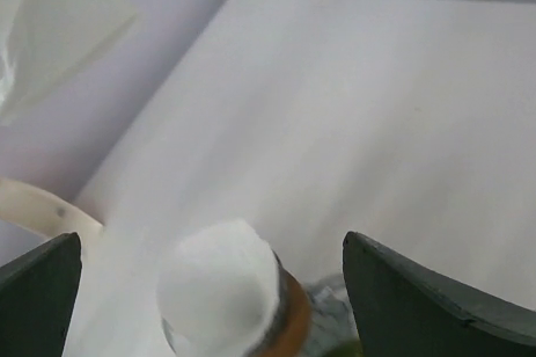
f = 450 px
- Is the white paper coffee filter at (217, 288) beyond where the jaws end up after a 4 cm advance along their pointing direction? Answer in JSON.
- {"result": true}
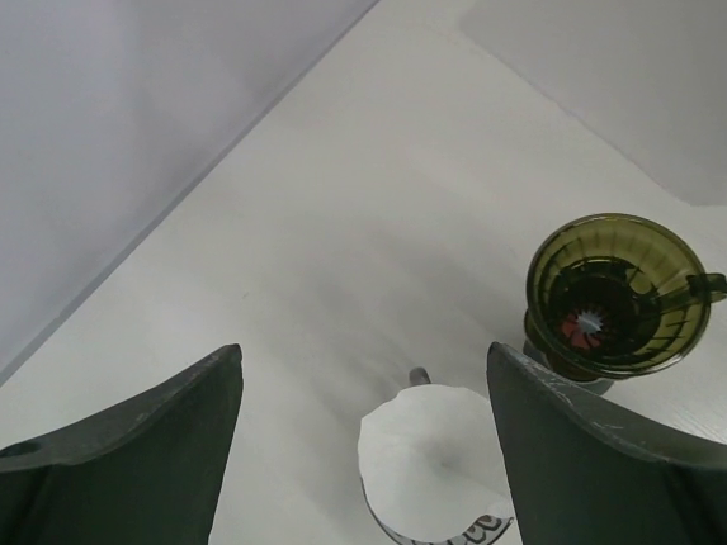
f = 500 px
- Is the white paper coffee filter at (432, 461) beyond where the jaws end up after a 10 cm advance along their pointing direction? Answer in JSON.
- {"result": false}
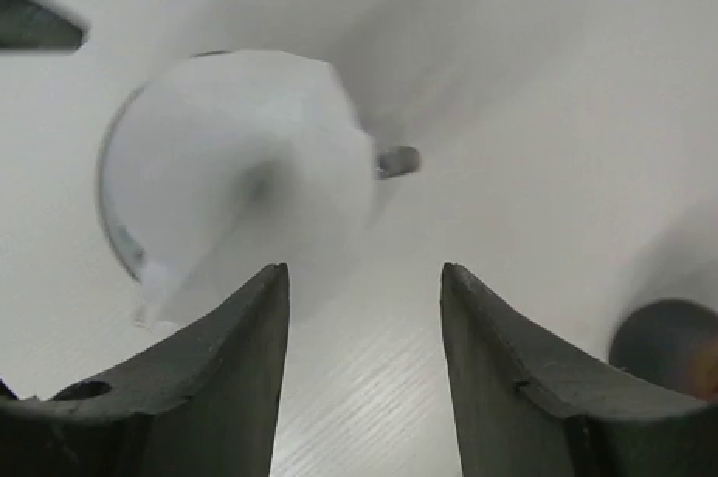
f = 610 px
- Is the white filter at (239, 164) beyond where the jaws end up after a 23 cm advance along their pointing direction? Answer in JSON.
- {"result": false}
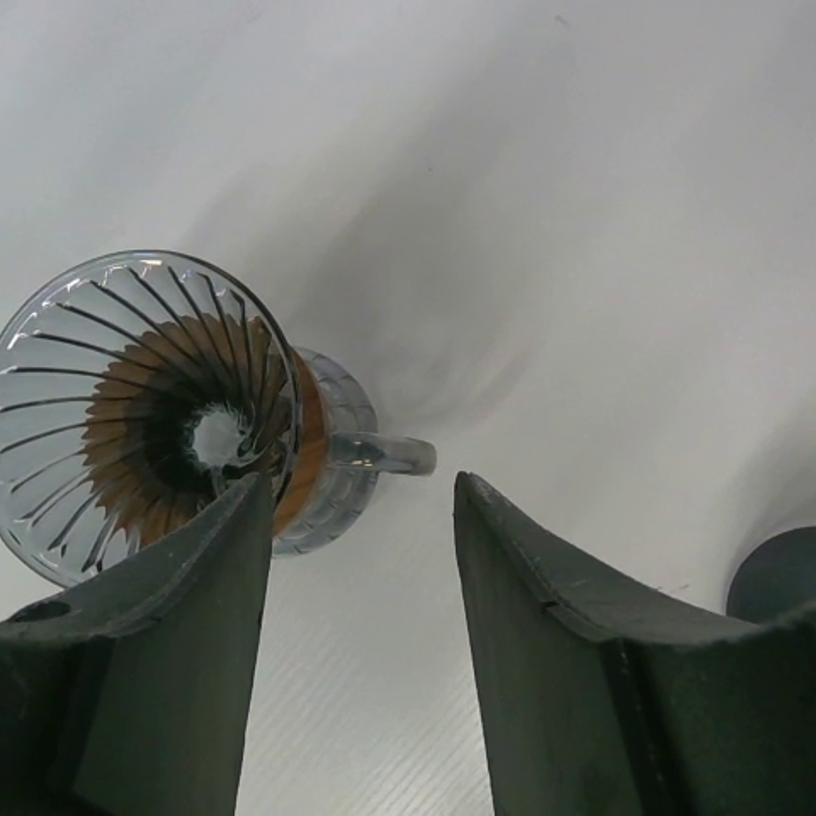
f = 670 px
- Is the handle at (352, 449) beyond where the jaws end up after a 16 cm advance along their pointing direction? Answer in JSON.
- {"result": false}
